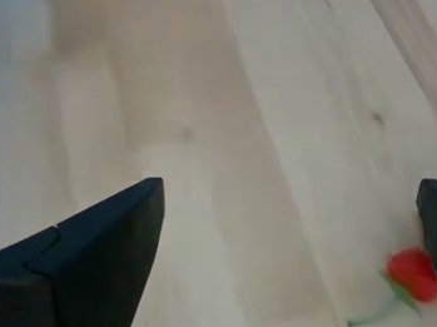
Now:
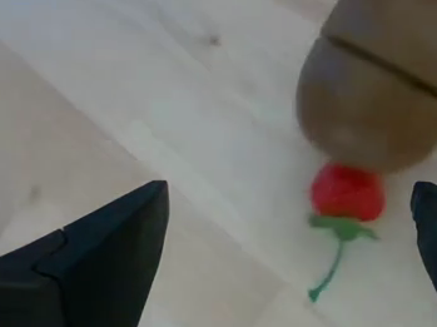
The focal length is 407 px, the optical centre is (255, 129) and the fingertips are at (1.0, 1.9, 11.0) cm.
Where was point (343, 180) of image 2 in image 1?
[420, 264]
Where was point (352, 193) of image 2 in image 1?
[420, 277]
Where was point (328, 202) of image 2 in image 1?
[399, 271]
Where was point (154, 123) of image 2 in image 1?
[303, 142]
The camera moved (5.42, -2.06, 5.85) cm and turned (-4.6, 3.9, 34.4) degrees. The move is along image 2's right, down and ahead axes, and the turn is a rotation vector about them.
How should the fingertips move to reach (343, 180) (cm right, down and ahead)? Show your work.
Same point in image 1: (420, 264)
Lens distortion: small
Without the rotation = (420, 264) rotated by (4.6, -3.9, -34.4) degrees = (424, 124)
Parallax in x = 424 - 343 = 81 px
Pixels from centre = 424 - 255 = 169 px
Depth = (focal length * move right - pixels from centre * move ahead) / parallax = (407 * 5.42 - 169 * 5.85) / 81 = (2205.94 - 988.65) / 81 = 1217.29 / 81 = 15.0 cm
Right of the camera = (x - centre x) * depth / focal length = (343 - 255) * 15.0 / 407 = 3.2 cm
Down from the camera = (y - centre y) * depth / focal length = (180 - 129) * 15.0 / 407 = 1.9 cm
From the fingertips = (right, down, depth) - fingertips = (3.2, 1.9, 15.0) - (1.0, 1.9, 11.0) = (2.2, 0.0, 4.0) cm
Between the fingers? no
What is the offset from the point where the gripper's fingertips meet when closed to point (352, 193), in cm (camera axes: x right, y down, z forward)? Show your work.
Same point in image 1: (420, 277)
Lens distortion: small
Without the rotation = (420, 277) rotated by (4.6, -3.9, -34.4) degrees = (430, 134)
Parallax in x = 430 - 352 = 78 px
Pixels from centre = 430 - 255 = 175 px
Depth = (focal length * move right - pixels from centre * move ahead) / parallax = (407 * 5.42 - 175 * 5.85) / 78 = (2205.94 - 1023.75) / 78 = 1182.19 / 78 = 15.2 cm
Right of the camera = (x - centre x) * depth / focal length = (352 - 255) * 15.2 / 407 = 3.6 cm
Down from the camera = (y - centre y) * depth / focal length = (193 - 129) * 15.2 / 407 = 2.4 cm
From the fingertips = (right, down, depth) - fingertips = (3.6, 2.4, 15.2) - (1.0, 1.9, 11.0) = (2.6, 0.5, 4.2) cm
Between the fingers? no
